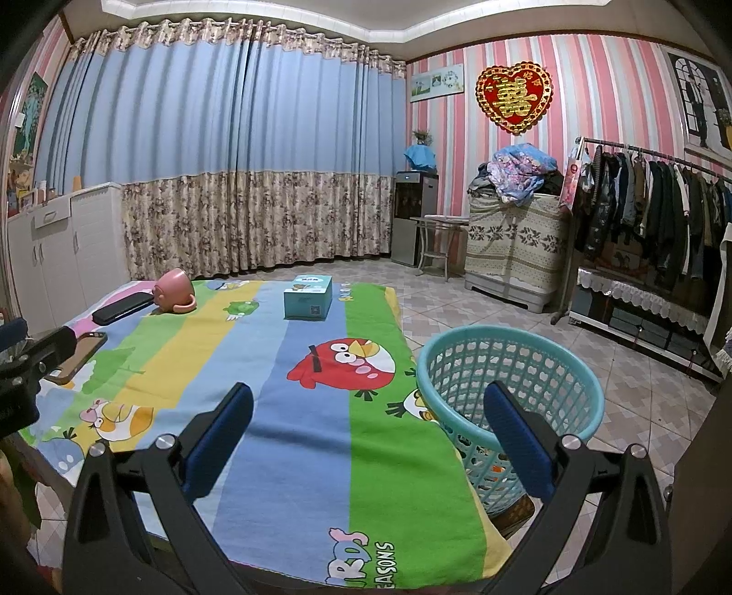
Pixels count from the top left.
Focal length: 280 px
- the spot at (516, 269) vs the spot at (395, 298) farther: The spot at (516, 269)
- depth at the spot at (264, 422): 0.23 m
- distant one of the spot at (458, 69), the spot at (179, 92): The spot at (458, 69)
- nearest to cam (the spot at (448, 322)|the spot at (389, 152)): The spot at (448, 322)
